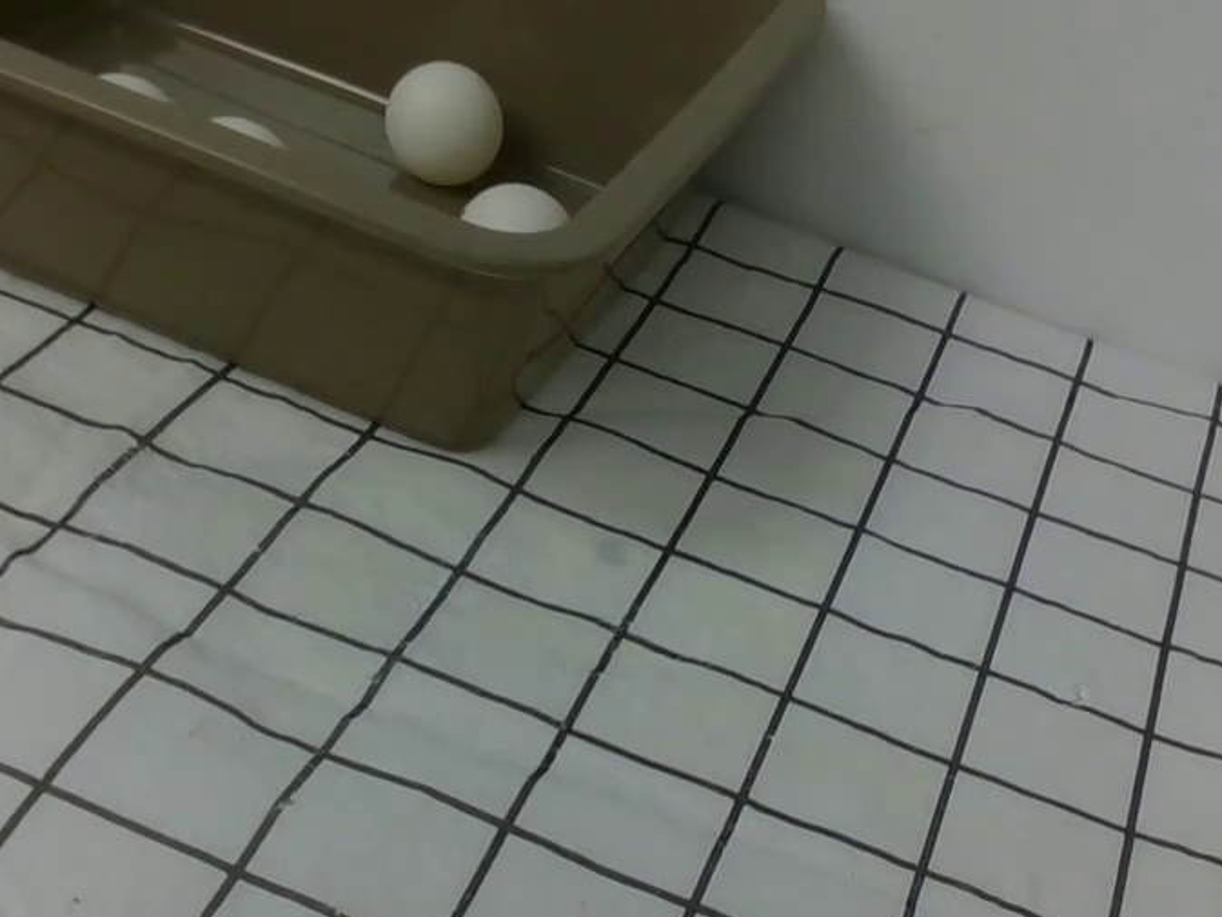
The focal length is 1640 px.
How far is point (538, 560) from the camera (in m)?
0.458
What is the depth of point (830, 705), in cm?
43.9
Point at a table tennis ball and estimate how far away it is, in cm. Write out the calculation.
Location: (443, 120)
Opposite edges: (385, 123), (502, 123)
Apparent size = 502 - 385 = 117 px
Actual size ≈ 4.0 cm
Depth = focal length * actual size / apparent size = 1640 * 4.0 / 117 = 56.1 cm
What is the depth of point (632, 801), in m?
0.403
